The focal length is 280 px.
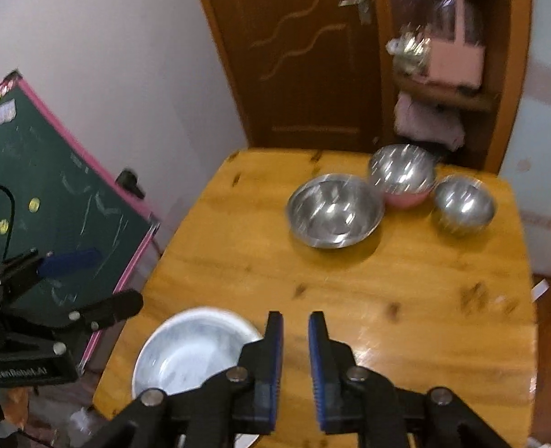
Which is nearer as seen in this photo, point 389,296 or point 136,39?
point 389,296

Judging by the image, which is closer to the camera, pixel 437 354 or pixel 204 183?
pixel 437 354

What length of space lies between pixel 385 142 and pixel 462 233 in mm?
1215

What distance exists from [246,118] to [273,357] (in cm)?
175.3

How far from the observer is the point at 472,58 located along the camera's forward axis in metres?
0.558

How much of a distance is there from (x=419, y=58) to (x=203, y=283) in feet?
3.532

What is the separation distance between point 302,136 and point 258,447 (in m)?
1.600

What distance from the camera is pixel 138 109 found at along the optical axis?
3.214 ft

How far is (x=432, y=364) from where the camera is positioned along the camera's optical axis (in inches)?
10.96

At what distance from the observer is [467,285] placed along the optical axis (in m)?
0.331

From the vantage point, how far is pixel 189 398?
0.067 metres

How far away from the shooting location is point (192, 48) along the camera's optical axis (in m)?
1.156

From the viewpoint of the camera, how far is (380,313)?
0.346 meters

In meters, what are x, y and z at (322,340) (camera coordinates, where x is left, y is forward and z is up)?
(-0.017, 0.096, -0.043)

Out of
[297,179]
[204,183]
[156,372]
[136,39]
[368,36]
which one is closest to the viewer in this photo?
[156,372]

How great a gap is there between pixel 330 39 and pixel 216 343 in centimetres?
134.3

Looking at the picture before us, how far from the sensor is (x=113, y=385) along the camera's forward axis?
1.165 feet

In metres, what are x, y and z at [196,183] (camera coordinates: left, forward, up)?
(0.412, 1.412, 0.214)

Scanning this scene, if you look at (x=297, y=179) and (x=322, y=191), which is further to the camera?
(x=297, y=179)

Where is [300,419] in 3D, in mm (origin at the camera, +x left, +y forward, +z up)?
(-26, 279, -238)

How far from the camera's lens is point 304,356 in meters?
0.333

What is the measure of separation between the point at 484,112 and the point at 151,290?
0.993m

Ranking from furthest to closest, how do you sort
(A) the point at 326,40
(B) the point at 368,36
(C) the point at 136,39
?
(A) the point at 326,40 > (B) the point at 368,36 > (C) the point at 136,39
